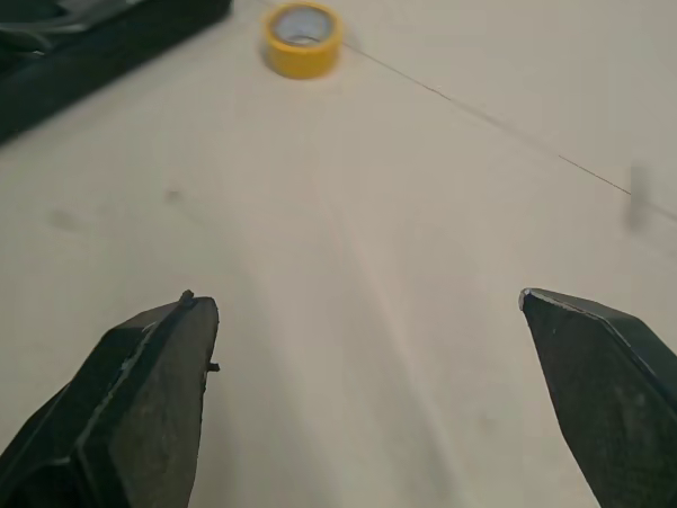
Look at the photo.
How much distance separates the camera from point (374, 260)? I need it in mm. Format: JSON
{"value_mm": 195}
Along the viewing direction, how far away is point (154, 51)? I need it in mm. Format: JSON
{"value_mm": 259}
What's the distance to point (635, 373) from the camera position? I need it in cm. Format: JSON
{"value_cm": 6.3}
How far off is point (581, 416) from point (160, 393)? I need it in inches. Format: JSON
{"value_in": 2.8}
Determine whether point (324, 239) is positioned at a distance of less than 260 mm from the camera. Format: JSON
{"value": true}
